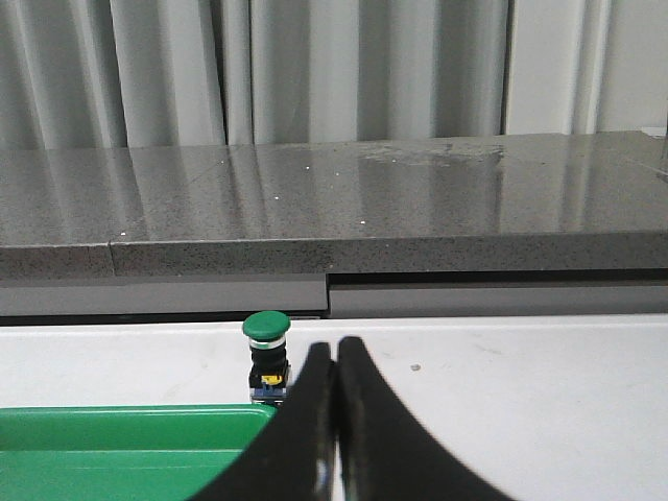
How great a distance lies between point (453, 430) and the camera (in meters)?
0.40

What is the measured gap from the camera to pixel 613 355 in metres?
0.49

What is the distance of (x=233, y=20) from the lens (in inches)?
40.90

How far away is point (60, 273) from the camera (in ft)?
1.82

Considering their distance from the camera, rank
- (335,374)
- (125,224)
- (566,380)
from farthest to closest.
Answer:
1. (125,224)
2. (566,380)
3. (335,374)

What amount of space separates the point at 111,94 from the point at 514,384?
102.2 centimetres

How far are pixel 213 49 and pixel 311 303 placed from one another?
72.5 centimetres

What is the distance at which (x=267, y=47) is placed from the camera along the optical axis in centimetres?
105.5

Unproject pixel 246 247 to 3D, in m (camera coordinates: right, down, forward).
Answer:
(-0.087, 0.010, 0.535)

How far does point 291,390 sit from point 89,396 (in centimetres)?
43.4

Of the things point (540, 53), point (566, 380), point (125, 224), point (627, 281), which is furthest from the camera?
point (540, 53)

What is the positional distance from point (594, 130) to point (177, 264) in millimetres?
922

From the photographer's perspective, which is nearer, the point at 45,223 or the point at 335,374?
the point at 335,374

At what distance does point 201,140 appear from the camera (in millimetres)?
1134

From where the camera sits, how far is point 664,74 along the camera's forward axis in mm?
1047

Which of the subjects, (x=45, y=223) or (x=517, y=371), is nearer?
(x=517, y=371)

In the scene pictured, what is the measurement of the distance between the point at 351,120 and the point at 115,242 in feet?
2.23

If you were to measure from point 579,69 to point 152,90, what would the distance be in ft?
2.92

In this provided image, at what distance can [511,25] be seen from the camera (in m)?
1.04

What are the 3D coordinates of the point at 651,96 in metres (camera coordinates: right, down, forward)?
(0.659, -0.291, 1.064)

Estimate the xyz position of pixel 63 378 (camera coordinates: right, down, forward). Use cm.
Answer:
(-25.0, 13.1, 48.4)

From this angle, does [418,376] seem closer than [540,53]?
Yes

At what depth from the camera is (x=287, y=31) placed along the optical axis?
1.07 meters
